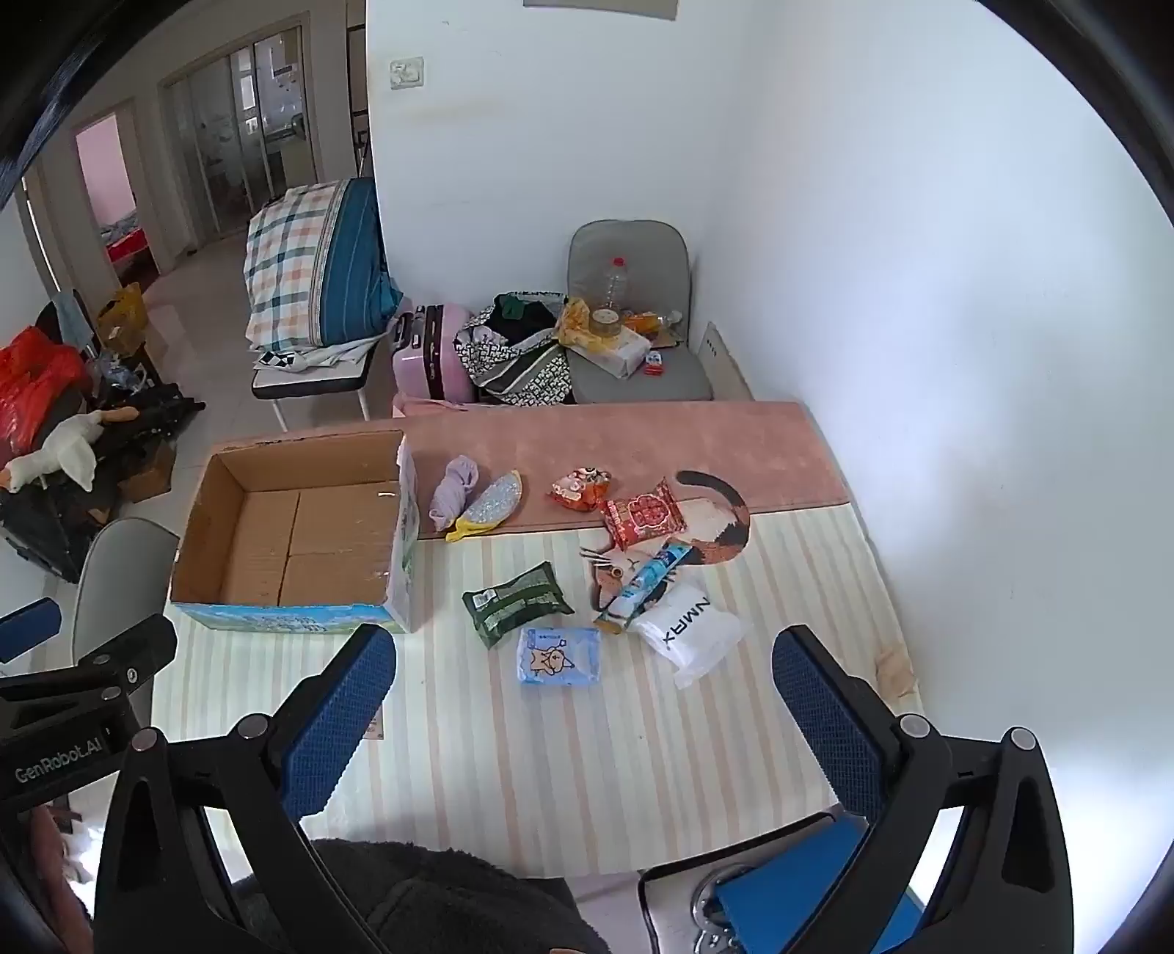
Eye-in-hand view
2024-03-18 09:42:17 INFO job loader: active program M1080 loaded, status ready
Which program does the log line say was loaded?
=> The log line says program M1080 was loaded.
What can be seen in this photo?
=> There is a table with an open cardboard box, snack packets, a green packet, a blue packet with a cartoon animal, a white plastic bag and a lilac cloth bundle, with chairs, a pink suitcase and bags behind it.
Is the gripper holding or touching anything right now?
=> No, the gripper's jaws are open with nothing between them.
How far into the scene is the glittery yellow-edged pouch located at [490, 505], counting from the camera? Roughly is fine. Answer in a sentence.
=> The camera sees the glittery yellow-edged pouch located at [490, 505] at a depth of 25 inches.
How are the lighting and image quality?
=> Bright indoor light, mostly clear, with wide-angle distortion and dark corners.
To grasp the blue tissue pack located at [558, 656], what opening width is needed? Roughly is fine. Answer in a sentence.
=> The blue tissue pack located at [558, 656] measures 4 inches across.
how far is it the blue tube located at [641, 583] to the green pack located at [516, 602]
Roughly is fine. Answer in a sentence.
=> The distance from the blue tube located at [641, 583] to the green pack located at [516, 602] is 7 inches.
